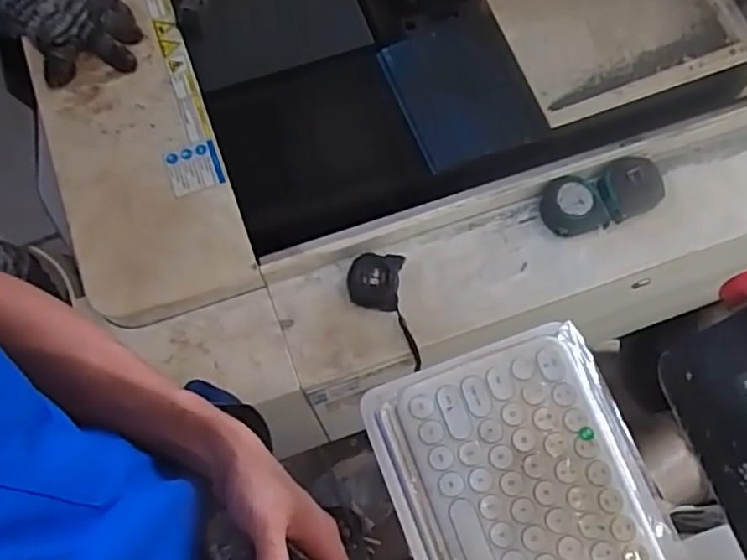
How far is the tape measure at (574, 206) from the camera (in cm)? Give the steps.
Endpoints: (538, 210), (606, 210)
Actual span: about 9.0 cm
Span in the image = 606 - 538 = 68 px
Focal length: about 640 px
Distance = focal length * actual span / span in the image = 640 * 9.0 / 68 = 84.7 cm
